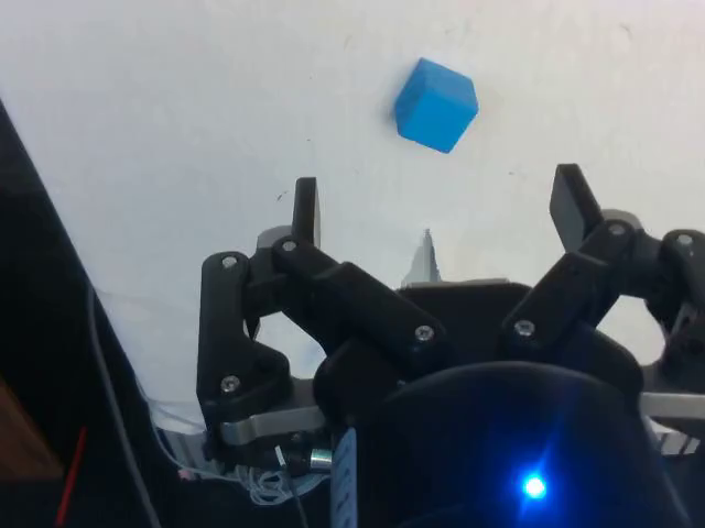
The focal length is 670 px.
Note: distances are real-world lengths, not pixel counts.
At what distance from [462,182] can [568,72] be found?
139 millimetres

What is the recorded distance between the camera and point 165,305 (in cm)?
77.9

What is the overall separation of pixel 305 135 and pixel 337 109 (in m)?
0.04

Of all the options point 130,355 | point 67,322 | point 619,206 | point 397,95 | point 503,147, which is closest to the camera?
point 397,95

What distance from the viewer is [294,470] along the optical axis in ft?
3.24

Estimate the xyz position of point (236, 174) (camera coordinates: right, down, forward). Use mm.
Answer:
(-114, -98, 646)

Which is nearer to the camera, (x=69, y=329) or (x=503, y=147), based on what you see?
(x=503, y=147)

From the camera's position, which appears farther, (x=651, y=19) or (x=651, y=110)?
(x=651, y=110)

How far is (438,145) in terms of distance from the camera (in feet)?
1.87

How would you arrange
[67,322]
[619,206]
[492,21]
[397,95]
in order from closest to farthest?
[492,21] < [397,95] < [619,206] < [67,322]

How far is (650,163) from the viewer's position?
652 mm

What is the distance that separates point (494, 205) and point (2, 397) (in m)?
0.78

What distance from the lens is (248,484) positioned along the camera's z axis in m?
1.05

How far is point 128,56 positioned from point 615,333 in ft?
2.10

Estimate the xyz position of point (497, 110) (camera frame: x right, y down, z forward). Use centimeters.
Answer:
(12.8, -14.9, 60.5)

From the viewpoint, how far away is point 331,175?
0.65 meters

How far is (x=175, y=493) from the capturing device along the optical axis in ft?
3.59

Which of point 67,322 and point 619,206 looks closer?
point 619,206

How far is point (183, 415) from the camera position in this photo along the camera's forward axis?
932mm

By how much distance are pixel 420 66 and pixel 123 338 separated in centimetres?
49.4

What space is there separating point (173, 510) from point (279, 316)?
0.48m

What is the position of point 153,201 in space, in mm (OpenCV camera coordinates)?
(-200, -74, 668)

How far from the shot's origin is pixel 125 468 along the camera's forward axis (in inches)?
44.26
